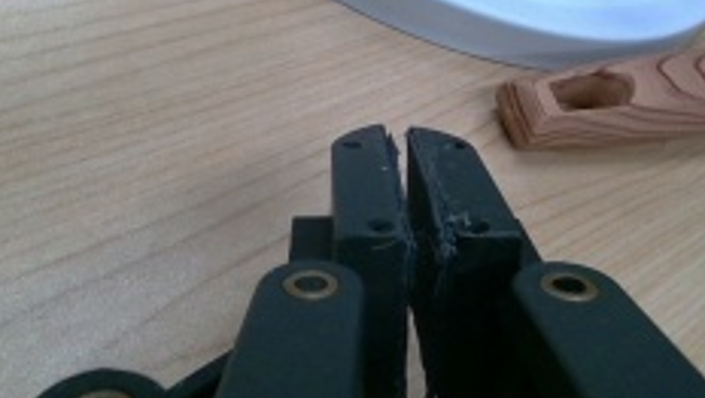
Along the camera's viewing axis, point x=627, y=132 is 0.148 m out.
The real-world distance between point x=588, y=126 and point x=560, y=156 is approximately 0.011 m.
The camera is separated from point x=588, y=126 by 0.142 m.
From the lens, point x=502, y=293 is about 0.076 m away.
From the lens, point x=107, y=47 is about 0.121 m away.
Point x=205, y=159 and point x=627, y=132 are 0.093 m apart.
In this image, the depth of point x=560, y=156 is roughly 0.151 m.
